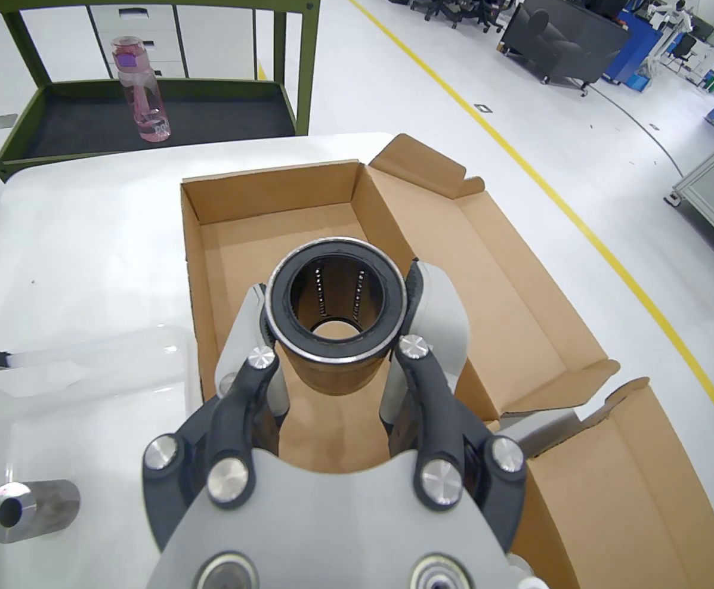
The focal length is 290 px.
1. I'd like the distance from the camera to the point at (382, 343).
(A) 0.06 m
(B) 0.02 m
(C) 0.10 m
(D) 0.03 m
C
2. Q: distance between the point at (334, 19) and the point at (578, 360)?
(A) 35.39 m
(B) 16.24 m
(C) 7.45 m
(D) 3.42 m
D
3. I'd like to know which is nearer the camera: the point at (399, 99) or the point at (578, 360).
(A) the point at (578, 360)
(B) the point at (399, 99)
A
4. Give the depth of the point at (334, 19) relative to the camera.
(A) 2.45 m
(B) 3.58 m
A
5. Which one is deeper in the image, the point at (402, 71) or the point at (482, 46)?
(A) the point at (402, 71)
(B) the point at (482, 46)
B
